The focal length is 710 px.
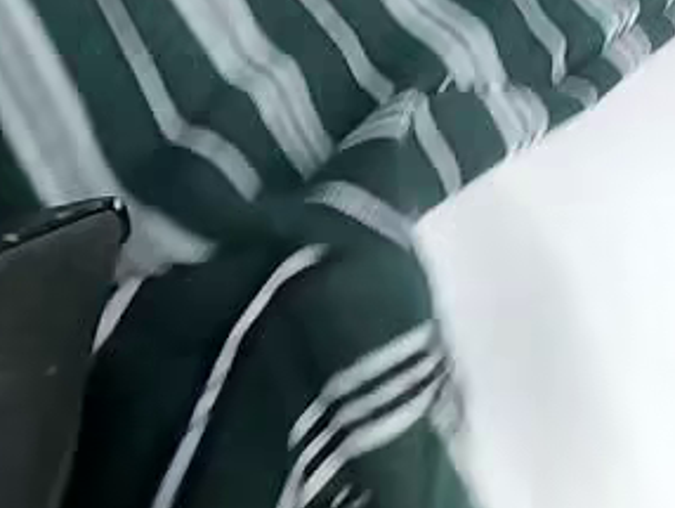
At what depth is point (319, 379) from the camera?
0.093 m

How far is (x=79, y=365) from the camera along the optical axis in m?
0.087

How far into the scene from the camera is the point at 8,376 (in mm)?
74

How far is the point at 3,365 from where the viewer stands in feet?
0.241

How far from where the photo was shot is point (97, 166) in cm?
12.1

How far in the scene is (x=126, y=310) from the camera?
0.101m

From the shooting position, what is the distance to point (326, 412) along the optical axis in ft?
0.306

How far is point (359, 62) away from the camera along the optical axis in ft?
0.466

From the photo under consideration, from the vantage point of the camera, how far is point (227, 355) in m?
0.095
